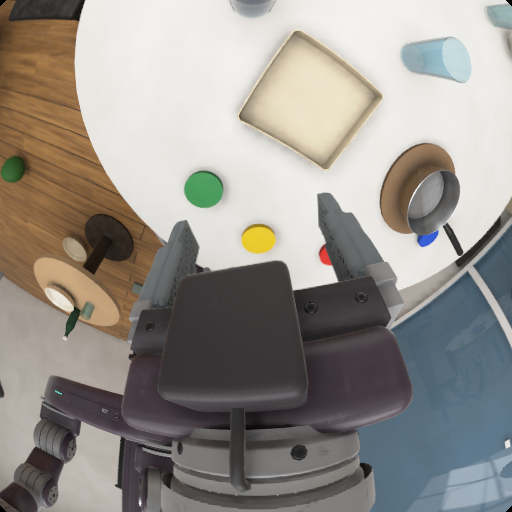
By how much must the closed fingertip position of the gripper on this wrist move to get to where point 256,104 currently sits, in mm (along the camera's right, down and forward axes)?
(2, -203, 113)

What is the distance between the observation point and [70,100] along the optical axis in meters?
0.656

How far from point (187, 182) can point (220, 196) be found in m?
0.064

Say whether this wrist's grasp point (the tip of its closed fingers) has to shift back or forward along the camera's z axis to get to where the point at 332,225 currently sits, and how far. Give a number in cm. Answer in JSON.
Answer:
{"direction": "back", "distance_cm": 4.3}

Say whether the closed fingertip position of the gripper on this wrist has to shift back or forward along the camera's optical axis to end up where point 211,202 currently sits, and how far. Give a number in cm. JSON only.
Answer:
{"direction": "forward", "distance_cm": 21.9}

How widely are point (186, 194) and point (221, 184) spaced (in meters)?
0.066

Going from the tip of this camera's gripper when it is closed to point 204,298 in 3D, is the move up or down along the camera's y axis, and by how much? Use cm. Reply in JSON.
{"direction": "down", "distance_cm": 3.6}

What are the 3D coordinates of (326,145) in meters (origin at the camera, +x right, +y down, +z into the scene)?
(0.118, -0.185, 0.315)

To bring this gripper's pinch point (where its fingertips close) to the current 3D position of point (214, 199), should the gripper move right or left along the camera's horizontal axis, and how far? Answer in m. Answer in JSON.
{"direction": "left", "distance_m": 0.073}

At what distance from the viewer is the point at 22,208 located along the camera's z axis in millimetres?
1039

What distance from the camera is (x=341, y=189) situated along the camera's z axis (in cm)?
37.5

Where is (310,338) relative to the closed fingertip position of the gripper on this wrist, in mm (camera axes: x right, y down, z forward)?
(18, 51, -95)

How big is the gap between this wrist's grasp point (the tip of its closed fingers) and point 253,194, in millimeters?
241

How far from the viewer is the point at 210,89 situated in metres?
0.251

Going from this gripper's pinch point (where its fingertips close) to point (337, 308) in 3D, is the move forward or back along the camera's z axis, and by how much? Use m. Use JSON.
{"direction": "back", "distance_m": 0.091}

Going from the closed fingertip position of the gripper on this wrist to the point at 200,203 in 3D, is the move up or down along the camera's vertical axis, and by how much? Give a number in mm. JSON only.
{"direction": "up", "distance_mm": 70}

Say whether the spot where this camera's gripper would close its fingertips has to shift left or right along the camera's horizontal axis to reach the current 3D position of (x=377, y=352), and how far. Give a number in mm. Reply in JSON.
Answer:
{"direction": "right", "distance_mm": 36}

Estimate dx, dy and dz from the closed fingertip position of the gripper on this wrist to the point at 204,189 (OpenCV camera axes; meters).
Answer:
(-0.088, -0.091, 0.201)

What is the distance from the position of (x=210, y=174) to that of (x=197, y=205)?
6.7 centimetres

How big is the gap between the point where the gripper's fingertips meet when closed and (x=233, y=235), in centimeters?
29.1
